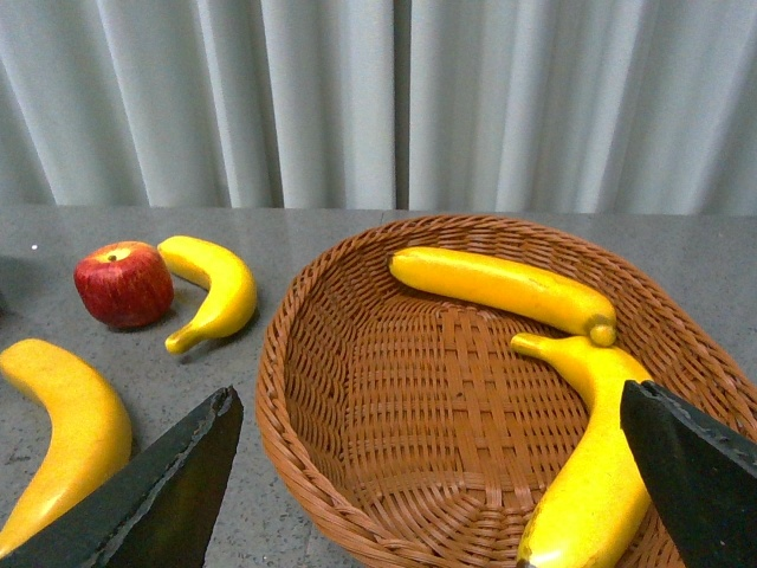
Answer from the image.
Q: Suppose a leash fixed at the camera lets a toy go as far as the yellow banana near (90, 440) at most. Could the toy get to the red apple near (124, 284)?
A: No
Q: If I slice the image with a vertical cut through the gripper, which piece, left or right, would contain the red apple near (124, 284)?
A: Left
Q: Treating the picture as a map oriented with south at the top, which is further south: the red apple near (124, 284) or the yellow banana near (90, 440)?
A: The red apple
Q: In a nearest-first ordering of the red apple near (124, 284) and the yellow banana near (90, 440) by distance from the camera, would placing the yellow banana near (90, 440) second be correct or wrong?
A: Wrong
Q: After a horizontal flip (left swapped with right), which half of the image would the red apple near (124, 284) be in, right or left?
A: Right
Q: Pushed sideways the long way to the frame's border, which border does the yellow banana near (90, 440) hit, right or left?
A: Right
